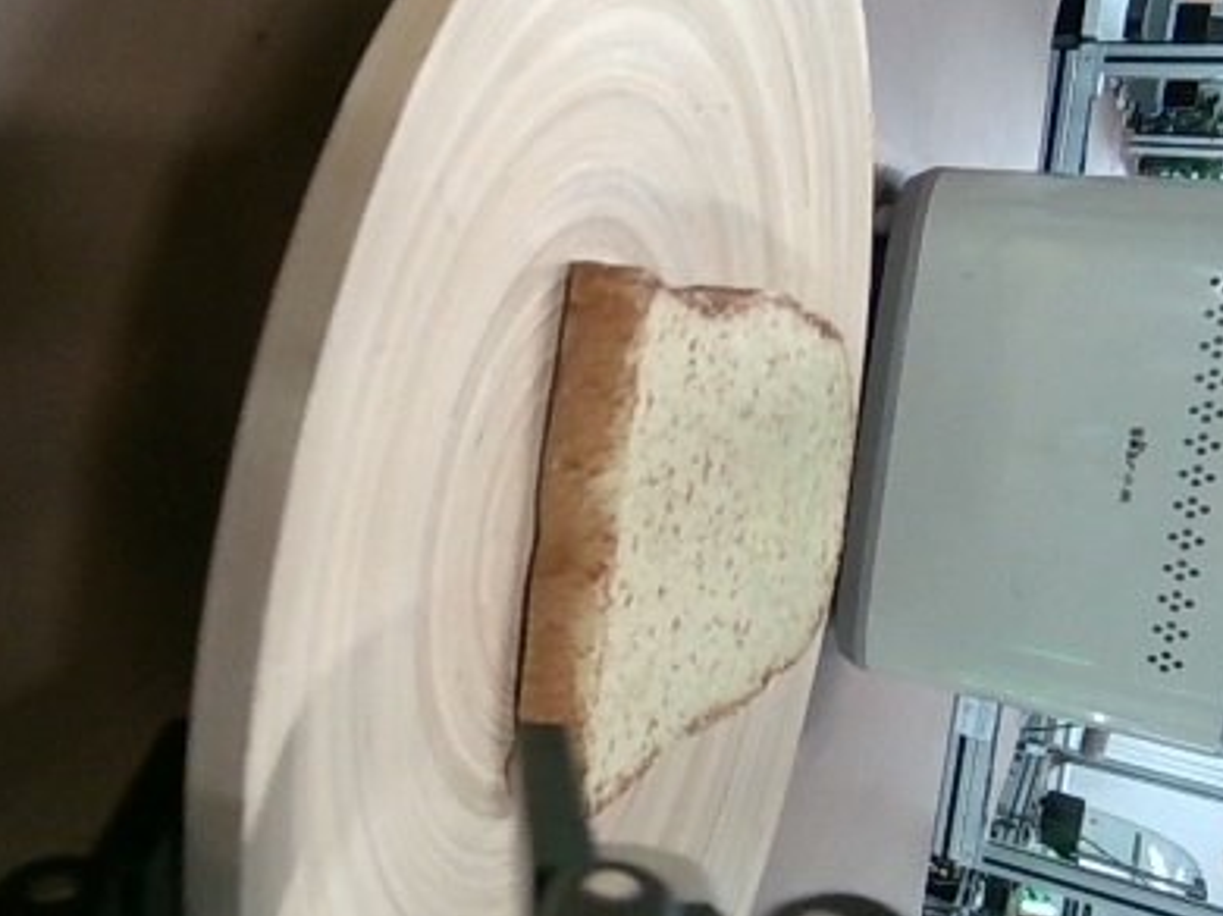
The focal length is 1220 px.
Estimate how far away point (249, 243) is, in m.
0.183
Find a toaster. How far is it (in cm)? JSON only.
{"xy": [1089, 459], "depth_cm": 51.2}
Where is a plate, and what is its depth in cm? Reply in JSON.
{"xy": [685, 83], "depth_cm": 26.2}
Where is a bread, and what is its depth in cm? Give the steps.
Pixel: (700, 522)
Edge pixels: (658, 761), (717, 285)
Size in pixels = √((717 − 658)² + (761 − 285)²) = 480 px
True size ≈ 11.2 cm
Distance = focal length × true size ÷ size in pixels = 1220 × 11.2 ÷ 480 = 28.5 cm
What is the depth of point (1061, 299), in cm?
51.7
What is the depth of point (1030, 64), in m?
0.990
